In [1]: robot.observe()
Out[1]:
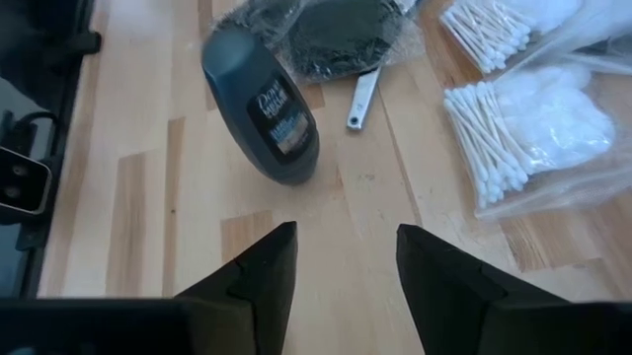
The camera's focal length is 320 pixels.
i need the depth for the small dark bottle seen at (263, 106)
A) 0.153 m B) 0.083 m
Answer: A) 0.153 m
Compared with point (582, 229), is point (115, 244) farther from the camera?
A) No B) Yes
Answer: B) Yes
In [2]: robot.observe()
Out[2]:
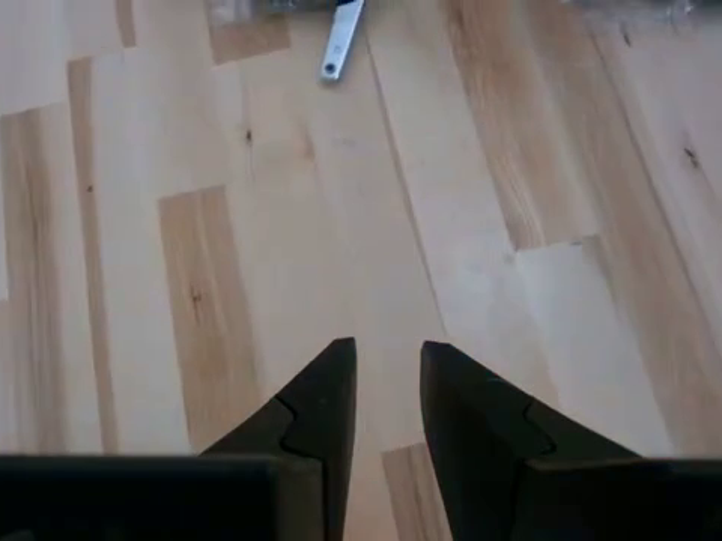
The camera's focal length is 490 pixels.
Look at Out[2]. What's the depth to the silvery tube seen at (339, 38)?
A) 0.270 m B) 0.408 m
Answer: A) 0.270 m
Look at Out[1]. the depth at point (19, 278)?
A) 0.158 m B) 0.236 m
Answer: B) 0.236 m
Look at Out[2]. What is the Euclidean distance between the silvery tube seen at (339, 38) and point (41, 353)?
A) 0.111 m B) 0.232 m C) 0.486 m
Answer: B) 0.232 m
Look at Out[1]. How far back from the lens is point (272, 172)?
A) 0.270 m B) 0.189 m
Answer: B) 0.189 m
